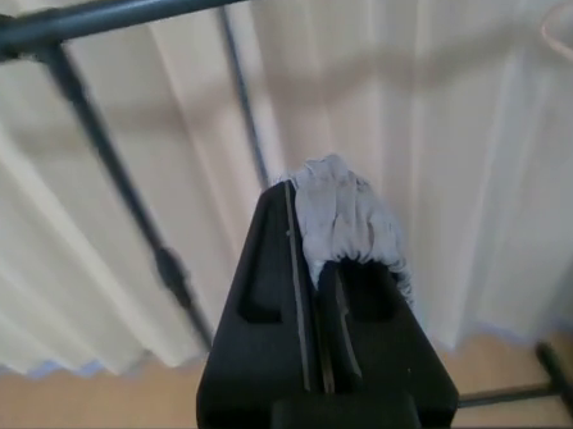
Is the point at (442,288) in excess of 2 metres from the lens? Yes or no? no
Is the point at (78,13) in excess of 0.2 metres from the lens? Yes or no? yes
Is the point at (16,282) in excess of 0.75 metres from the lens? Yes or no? yes
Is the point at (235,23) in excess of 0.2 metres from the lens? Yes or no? yes
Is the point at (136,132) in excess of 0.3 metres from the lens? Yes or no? yes
